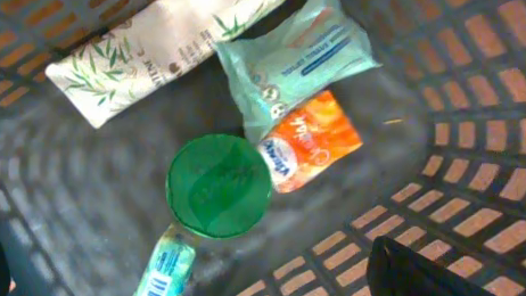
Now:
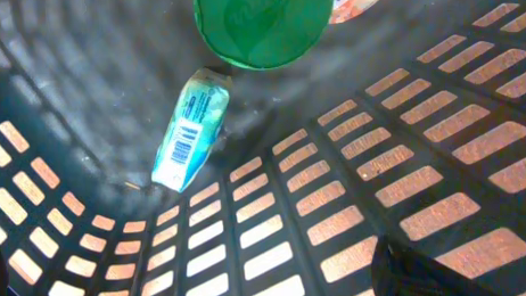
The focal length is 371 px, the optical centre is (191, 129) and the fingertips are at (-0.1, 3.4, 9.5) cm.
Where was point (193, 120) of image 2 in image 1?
[164, 273]
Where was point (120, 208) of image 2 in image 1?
out of view
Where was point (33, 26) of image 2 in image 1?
[35, 178]
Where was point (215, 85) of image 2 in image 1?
[184, 244]
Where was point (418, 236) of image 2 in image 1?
out of view
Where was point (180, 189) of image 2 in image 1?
out of view
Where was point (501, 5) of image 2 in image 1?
[410, 184]
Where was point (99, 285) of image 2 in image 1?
out of view
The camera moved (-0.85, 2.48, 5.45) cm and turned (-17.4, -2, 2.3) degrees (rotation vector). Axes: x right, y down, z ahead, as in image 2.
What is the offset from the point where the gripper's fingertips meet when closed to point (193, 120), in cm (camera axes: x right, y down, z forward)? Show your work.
In image 1: (164, 273)
Lens distortion: small
With the camera's turn undone = (164, 273) rotated by (17.4, 2, -2.3) degrees = (182, 154)
Shift in y = 154 - 120 = 34 px
Pixels from centre = 154 - 129 = 25 px
Depth = (focal length · move down - pixels from centre · move ahead) / shift = (371 · 2.48 - 25 · 5.45) / 34 = (920.08 - 136.25) / 34 = 783.83 / 34 = 23.1 cm
Right of the camera = (x - centre x) · depth / focal length = (193 - 191) · 23.1 / 371 = 0.1 cm
Down from the camera = (y - centre y) · depth / focal length = (120 - 129) · 23.1 / 371 = -0.6 cm
Offset = (right, down, depth) - fingertips = (0.1, -0.6, 23.1) - (-0.1, 3.4, 9.5) = (0.2, -4.0, 13.6) cm
Between the fingers? no
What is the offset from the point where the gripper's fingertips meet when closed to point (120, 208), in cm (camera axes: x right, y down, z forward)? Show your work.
In image 1: out of view, so can't triangulate
Depth by eye ≈ 30.1 cm
Right of the camera = (x - centre x) · depth / focal length = (120 - 191) · 30.1 / 371 = -5.8 cm
Down from the camera = (y - centre y) · depth / focal length = (208 - 129) · 30.1 / 371 = 6.4 cm
Offset = (right, down, depth) - fingertips = (-5.8, 6.4, 30.1) - (-0.1, 3.4, 9.5) = (-5.7, 3.0, 20.6) cm
Between the fingers? no
